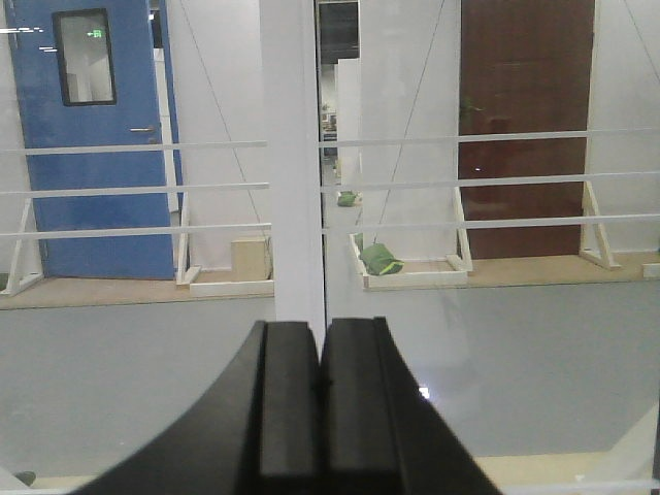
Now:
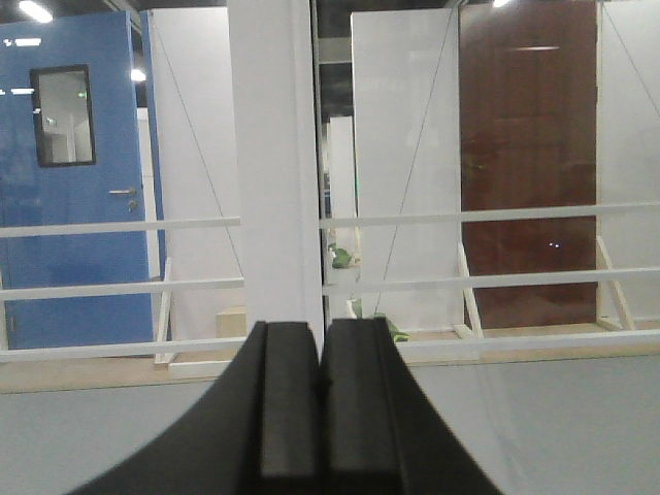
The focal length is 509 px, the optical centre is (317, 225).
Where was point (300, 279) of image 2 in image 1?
[310, 188]
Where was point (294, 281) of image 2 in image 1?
[306, 188]
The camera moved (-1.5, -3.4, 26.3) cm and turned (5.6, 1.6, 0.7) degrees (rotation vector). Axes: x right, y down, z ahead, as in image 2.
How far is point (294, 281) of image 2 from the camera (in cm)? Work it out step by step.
Match in image 1: (306, 188)
Lens distortion: small
Without the rotation = (306, 188) rotated by (-5.6, -1.6, -0.7) degrees = (292, 238)
Shift in y = 238 - 281 = -43 px
Pixels from centre = 238 - 225 = 13 px
Depth = (focal length · move down - pixels from centre · move ahead) / shift = (509 · (-3.4) - 13 · 26.3) / (-43) = (-1730.6 - 341.9) / (-43) = -2072.5 / (-43) = 48.2 cm
